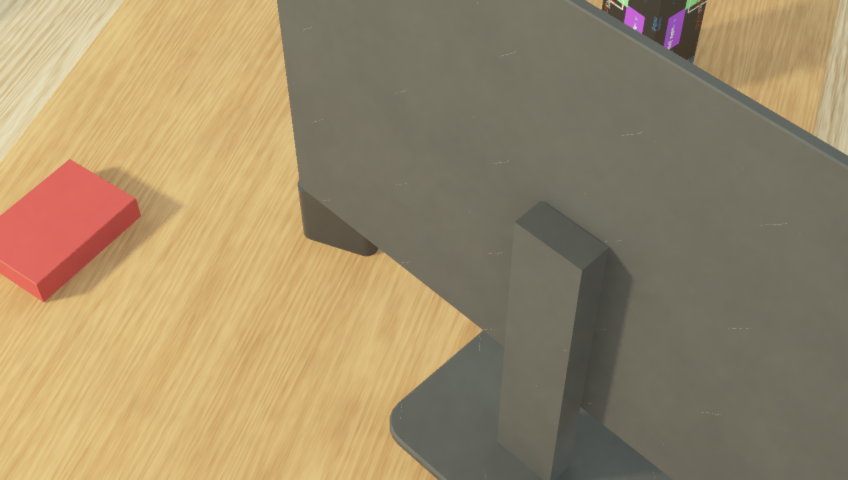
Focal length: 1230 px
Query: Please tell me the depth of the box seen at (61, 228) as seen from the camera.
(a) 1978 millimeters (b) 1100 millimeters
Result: (b) 1100 millimeters
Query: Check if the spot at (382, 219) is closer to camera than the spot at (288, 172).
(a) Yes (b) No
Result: (a) Yes
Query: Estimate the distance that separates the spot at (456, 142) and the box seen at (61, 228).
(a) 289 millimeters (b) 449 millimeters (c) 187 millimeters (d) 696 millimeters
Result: (b) 449 millimeters
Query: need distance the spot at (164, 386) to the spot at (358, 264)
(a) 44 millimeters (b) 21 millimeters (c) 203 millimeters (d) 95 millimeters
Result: (c) 203 millimeters
